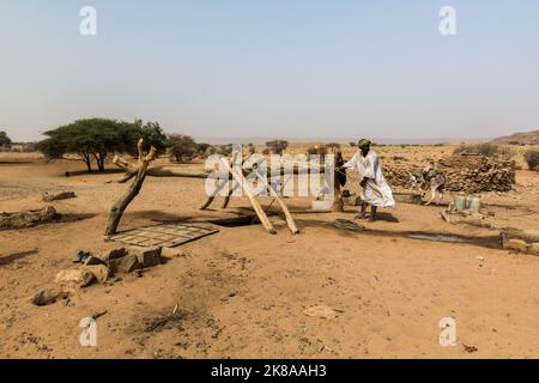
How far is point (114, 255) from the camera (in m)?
5.27
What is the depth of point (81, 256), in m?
5.51
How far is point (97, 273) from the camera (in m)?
4.86
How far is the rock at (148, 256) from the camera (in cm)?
525.8
